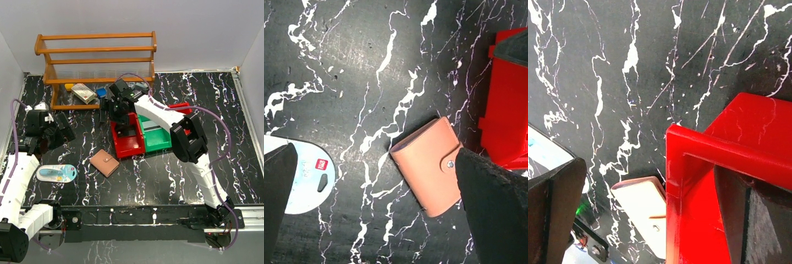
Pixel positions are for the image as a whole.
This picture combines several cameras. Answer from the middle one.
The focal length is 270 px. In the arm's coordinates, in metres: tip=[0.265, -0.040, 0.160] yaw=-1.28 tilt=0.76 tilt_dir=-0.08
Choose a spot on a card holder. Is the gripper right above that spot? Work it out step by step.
Card holder: at (428, 167)
Spot straight below the gripper: (329, 111)
Gap right in the picture ≈ 0.109 m
Gap up in the picture ≈ -0.068 m
Picture right, in the arm's axes = (cos(yaw), sin(yaw)) = (cos(-1.28), sin(-1.28)) = (0.287, -0.958)
Picture up, in the arm's axes = (-sin(yaw), cos(yaw)) = (0.958, 0.287)
Move = gap right × picture right + gap up × picture up = 0.109 × (0.287, -0.958) + (-0.068) × (0.958, 0.287) = (-0.034, -0.124) m
New position = tip + move = (0.265, -0.040) + (-0.034, -0.124) = (0.231, -0.164) m
Distance to move = √((-0.034)² + (-0.124)²) = 0.129 m
Lined up (within 0.02 m)? 0.129 ≥ 0.02, so no
